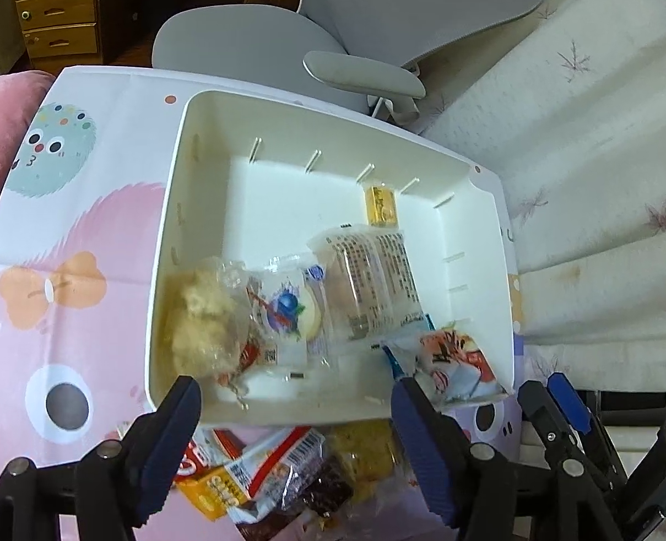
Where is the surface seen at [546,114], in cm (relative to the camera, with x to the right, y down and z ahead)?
(33.3, -24.2, 40.5)

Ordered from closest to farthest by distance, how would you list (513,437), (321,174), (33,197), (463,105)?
1. (33,197)
2. (321,174)
3. (513,437)
4. (463,105)

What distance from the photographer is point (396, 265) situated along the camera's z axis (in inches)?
12.13

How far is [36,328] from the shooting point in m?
0.20

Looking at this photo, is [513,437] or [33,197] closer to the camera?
[33,197]

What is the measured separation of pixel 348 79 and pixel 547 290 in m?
0.39

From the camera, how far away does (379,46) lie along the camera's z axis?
1.875 ft

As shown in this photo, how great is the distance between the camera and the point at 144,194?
0.27 metres

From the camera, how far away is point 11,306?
19.2cm

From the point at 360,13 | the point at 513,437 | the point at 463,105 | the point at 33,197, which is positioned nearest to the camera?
the point at 33,197

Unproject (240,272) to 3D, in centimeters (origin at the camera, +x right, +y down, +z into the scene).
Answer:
(-6.4, 0.1, 23.2)

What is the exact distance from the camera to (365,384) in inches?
12.08

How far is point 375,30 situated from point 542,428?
71.2 cm

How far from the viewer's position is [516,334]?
437mm

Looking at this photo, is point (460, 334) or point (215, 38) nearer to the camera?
point (460, 334)

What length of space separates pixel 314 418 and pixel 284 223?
0.18 metres

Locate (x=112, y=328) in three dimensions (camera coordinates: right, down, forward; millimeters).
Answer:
(-179, 45, 232)

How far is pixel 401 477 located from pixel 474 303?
0.645 feet

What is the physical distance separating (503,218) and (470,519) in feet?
1.71

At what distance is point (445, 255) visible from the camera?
39.7 cm

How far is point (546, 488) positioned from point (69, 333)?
31.4cm

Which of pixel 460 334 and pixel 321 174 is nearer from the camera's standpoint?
pixel 460 334

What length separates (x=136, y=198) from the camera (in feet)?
0.88
